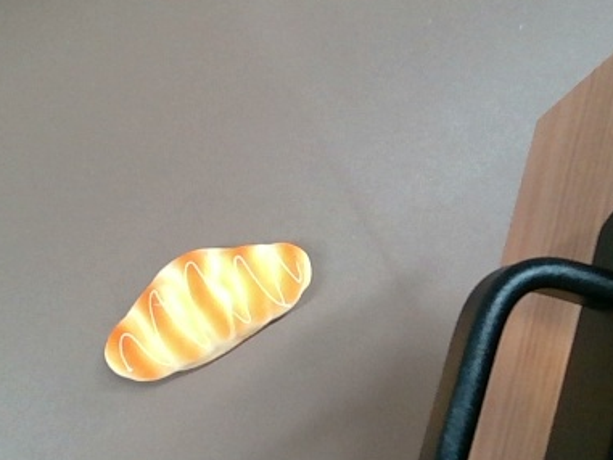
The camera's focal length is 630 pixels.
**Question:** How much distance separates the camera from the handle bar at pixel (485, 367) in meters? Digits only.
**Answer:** 0.130

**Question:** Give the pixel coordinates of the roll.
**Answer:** (206, 309)

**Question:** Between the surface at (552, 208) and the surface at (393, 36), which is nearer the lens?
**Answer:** surface at (552, 208)

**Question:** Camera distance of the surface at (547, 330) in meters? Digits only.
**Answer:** 0.181

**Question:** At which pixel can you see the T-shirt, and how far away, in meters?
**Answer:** not in frame

